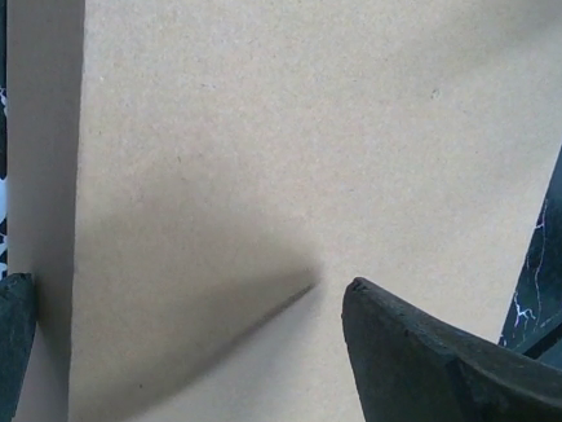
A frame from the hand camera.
[INFO] distance camera to the spot at pixel (x=244, y=211): 5.2 inches
[INFO] 3D dist the spot at pixel (x=63, y=128) to the spot at pixel (x=377, y=166): 3.3 inches
[INFO] the spot at pixel (x=476, y=170) camera range: 7.4 inches
[INFO] direct distance the spot at pixel (x=13, y=347)–the spot at pixel (x=158, y=128): 2.4 inches
[INFO] depth difference (the spot at pixel (x=377, y=166) farther than the spot at pixel (x=13, y=347)): 1.5 inches
[INFO] deeper object, the spot at pixel (x=362, y=282) vs the spot at pixel (x=63, y=128): The spot at pixel (x=362, y=282)
[INFO] straight-line distance the spot at pixel (x=476, y=170) to the spot at pixel (x=362, y=282): 2.7 inches
